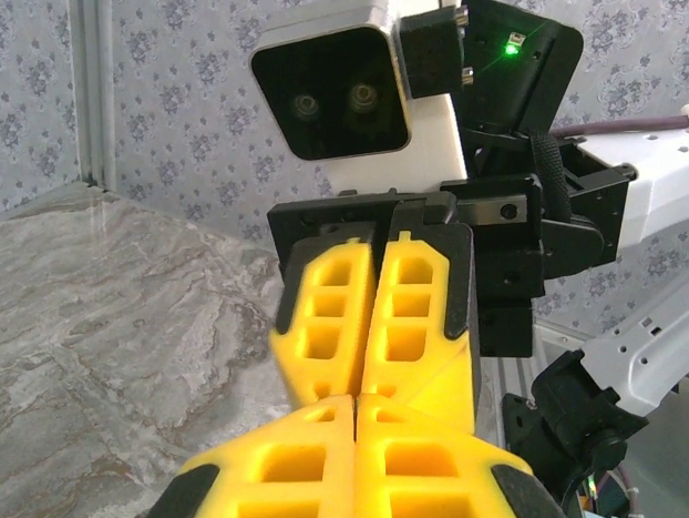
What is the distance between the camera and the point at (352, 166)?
That's 15.8 centimeters.
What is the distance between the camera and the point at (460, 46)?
That's 11.6 centimeters.
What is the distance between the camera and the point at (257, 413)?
That's 44.8 centimeters.
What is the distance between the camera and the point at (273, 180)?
That's 73.6 centimeters.
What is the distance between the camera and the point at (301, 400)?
That's 10.5 centimeters.
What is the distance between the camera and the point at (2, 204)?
That's 63.7 centimeters.
